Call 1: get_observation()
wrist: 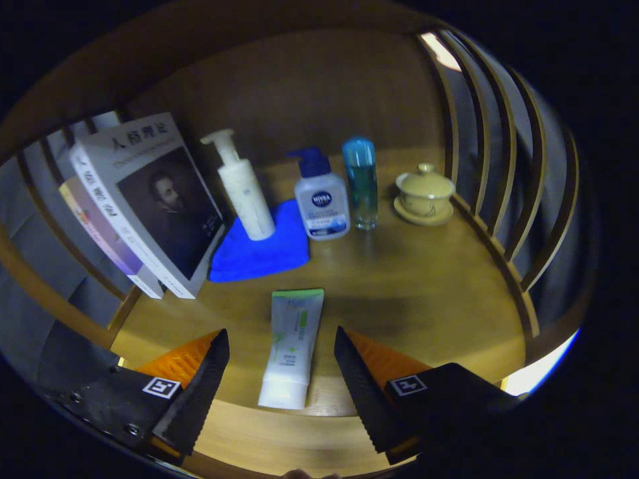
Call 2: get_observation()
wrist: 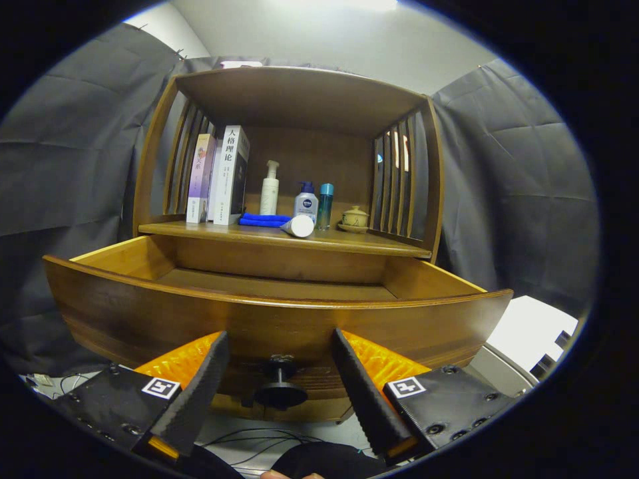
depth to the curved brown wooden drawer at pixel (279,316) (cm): 13
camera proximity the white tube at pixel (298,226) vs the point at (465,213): white tube at pixel (298,226)
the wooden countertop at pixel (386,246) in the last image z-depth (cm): 37
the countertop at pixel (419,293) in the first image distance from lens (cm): 20
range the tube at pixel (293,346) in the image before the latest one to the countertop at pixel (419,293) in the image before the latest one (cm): 14
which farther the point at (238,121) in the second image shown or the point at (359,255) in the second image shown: point at (238,121) in the second image shown
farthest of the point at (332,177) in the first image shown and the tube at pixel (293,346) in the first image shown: point at (332,177) in the first image shown
